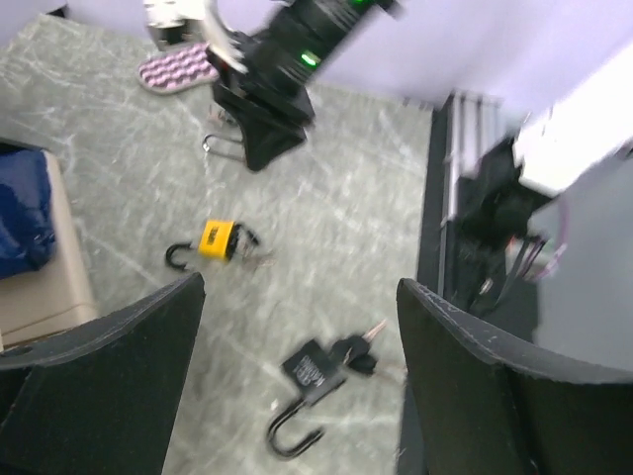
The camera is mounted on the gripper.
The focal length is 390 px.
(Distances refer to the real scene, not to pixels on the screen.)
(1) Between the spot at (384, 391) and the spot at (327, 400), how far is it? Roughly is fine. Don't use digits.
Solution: Six centimetres
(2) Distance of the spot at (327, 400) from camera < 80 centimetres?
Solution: Yes
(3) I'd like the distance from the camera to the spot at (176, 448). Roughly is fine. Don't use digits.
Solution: Thirty-seven centimetres
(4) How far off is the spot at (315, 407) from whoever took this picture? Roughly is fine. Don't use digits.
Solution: Forty centimetres
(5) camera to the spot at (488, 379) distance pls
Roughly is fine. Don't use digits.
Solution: Seven centimetres
